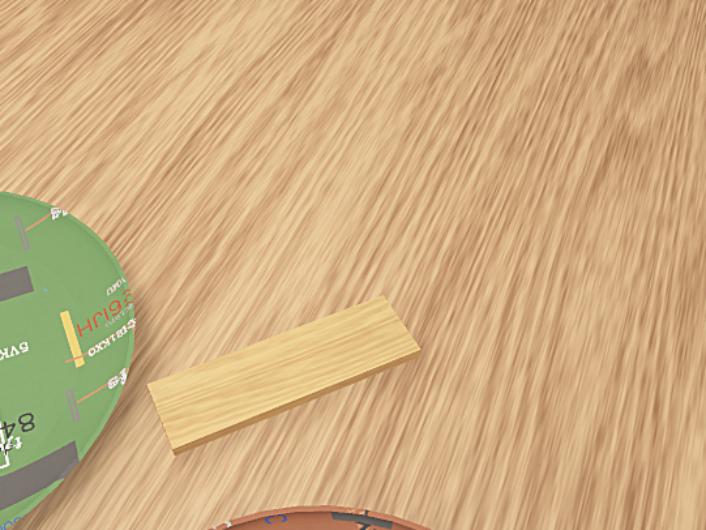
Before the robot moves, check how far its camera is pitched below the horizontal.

48°

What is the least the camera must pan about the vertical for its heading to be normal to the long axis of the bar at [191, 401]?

28°

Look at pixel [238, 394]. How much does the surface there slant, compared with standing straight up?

90°

